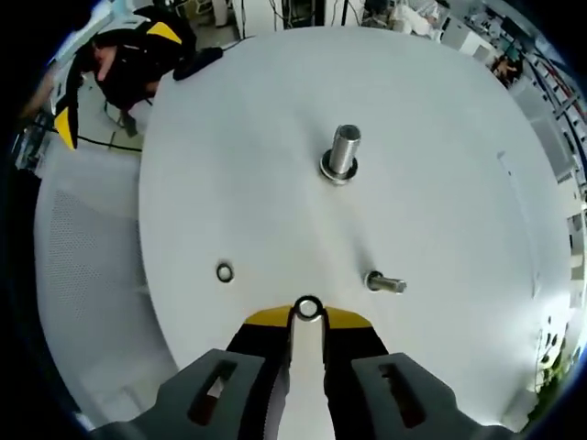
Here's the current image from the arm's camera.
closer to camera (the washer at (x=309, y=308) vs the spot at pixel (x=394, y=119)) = The washer at (x=309, y=308)
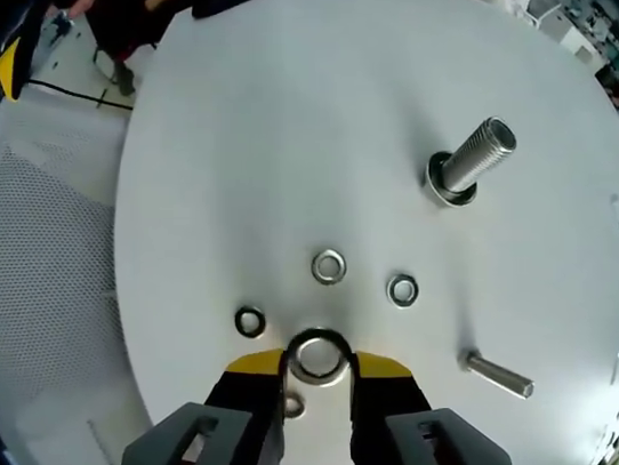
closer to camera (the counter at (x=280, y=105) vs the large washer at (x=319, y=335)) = The large washer
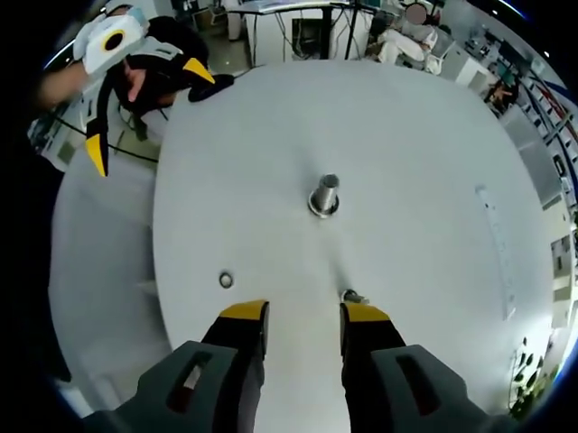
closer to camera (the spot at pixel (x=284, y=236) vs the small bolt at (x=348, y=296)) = The small bolt at (x=348, y=296)
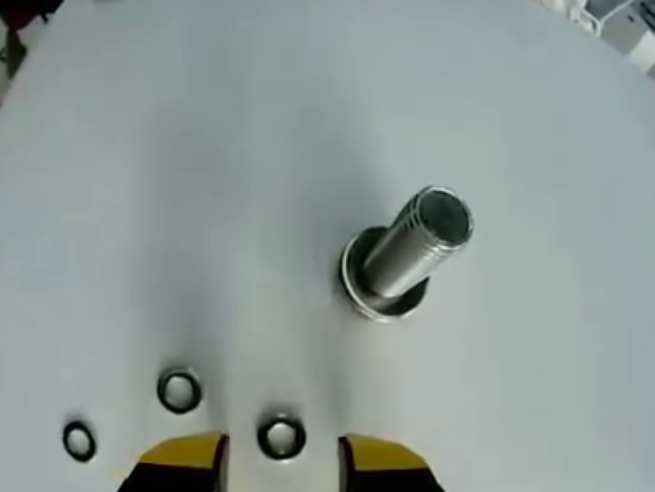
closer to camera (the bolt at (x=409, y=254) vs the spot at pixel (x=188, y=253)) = The bolt at (x=409, y=254)
